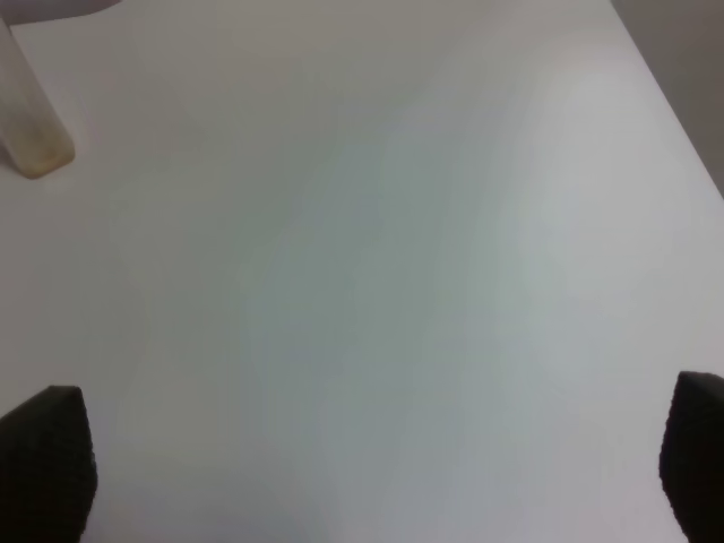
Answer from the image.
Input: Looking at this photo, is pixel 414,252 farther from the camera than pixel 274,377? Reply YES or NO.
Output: YES
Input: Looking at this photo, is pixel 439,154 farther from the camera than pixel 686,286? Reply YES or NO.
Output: YES
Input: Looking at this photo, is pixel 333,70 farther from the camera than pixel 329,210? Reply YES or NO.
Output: YES
